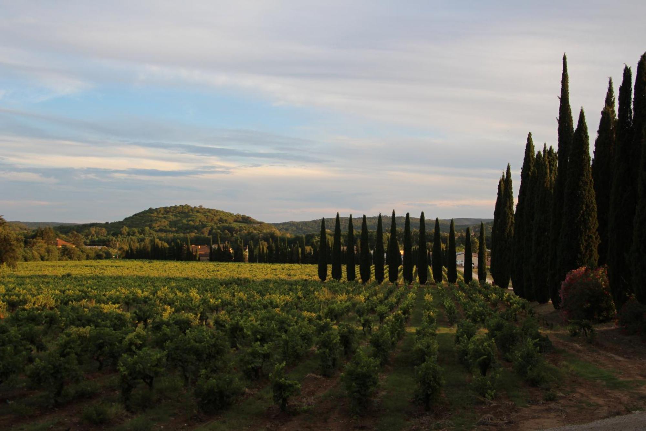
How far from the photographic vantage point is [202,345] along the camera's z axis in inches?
467

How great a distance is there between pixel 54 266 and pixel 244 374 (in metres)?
61.6

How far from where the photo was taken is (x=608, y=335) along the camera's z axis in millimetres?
16141

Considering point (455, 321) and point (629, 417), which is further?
point (455, 321)

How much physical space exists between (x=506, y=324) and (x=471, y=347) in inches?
138

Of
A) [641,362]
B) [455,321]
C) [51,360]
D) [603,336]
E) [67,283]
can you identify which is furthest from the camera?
[67,283]

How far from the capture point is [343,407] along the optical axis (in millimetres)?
10398

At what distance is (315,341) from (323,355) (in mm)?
3386

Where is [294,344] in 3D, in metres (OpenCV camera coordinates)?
(-0.83, 3.75, 13.43)

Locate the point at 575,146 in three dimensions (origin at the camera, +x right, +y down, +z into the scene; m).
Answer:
(12.51, -3.41, 22.91)

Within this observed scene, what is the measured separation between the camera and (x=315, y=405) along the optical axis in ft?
34.8

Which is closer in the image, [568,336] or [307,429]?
[307,429]

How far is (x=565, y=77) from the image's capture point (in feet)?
89.5

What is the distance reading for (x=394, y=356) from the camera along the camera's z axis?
14891 mm

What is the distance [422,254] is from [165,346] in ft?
138

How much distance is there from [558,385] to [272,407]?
689 centimetres

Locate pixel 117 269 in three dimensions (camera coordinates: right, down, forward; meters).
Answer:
(-26.39, 6.97, 59.41)

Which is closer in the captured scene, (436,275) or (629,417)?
(629,417)

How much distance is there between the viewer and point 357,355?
1090 cm

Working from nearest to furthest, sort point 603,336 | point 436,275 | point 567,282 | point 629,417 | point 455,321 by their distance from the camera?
point 629,417 → point 603,336 → point 567,282 → point 455,321 → point 436,275

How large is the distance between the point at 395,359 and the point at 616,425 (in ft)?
23.2

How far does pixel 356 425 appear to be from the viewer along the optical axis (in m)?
9.43

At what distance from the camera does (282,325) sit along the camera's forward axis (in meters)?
16.9
